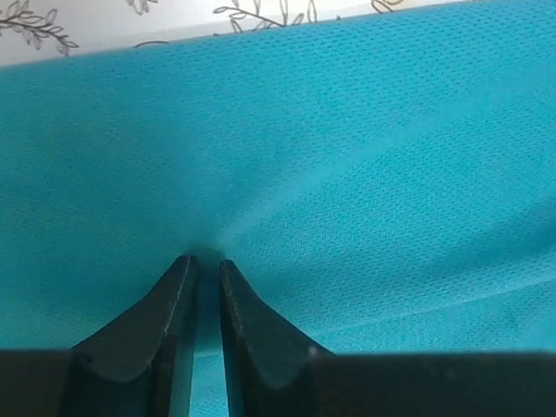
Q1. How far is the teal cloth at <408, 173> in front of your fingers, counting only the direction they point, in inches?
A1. 0.8 inches.

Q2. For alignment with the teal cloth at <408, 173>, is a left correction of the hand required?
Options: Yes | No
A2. No

